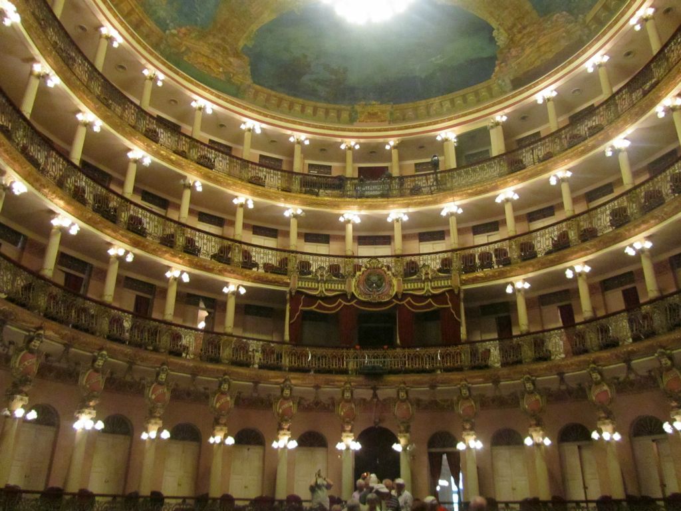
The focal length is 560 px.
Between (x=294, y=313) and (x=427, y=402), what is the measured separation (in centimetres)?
705

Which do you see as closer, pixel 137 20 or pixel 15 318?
pixel 15 318

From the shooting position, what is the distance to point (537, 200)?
27328 mm

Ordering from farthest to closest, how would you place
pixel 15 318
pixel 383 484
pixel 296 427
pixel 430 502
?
pixel 296 427 → pixel 15 318 → pixel 383 484 → pixel 430 502

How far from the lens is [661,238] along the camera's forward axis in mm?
20766

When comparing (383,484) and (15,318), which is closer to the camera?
(383,484)

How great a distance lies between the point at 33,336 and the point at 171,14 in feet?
58.9

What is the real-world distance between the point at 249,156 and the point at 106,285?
11.2 meters

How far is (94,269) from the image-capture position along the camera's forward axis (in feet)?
74.9

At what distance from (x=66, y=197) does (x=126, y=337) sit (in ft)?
17.4

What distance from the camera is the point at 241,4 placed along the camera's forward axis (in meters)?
28.9

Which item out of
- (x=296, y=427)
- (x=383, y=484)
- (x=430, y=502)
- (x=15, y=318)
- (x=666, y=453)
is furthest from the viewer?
(x=296, y=427)

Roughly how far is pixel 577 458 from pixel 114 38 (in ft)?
85.8

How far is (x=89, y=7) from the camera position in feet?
76.3

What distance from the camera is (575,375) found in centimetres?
2072

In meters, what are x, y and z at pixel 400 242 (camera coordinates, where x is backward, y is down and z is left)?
(-28.45, -0.66, -3.04)

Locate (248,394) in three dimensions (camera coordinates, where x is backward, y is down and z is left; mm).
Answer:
(-23953, 5991, 3961)

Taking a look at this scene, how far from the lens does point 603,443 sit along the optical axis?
70.0 ft

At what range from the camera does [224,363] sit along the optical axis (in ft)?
72.7

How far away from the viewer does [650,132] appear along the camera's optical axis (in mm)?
22391

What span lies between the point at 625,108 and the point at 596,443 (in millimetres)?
13463

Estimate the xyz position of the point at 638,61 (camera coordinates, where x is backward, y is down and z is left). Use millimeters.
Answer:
(-25375, -8831, -13588)

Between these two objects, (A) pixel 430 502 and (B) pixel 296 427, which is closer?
(A) pixel 430 502
